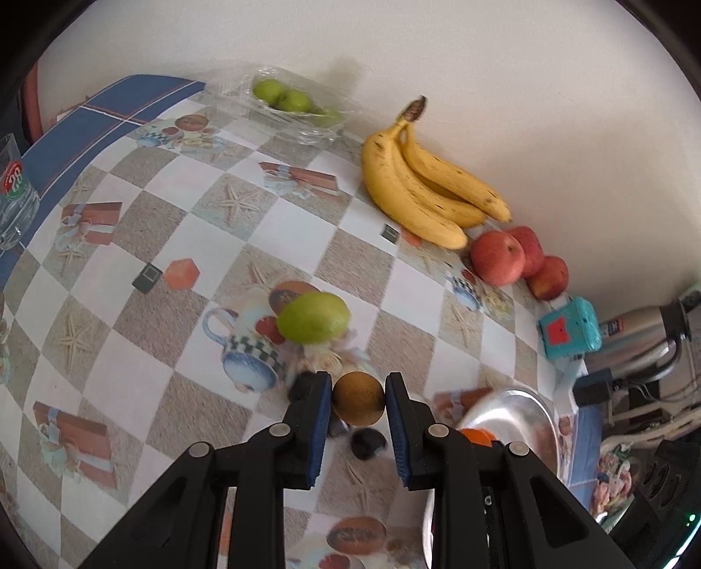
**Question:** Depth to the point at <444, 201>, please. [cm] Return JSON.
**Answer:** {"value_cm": 30.7}

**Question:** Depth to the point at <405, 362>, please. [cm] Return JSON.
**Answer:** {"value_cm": 23.8}

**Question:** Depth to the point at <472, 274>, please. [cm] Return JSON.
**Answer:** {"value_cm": 32.7}

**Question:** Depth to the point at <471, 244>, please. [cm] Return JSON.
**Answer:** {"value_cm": 35.6}

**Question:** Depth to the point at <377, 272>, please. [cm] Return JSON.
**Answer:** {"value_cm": 26.0}

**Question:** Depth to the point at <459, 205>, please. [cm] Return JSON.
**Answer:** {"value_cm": 31.1}

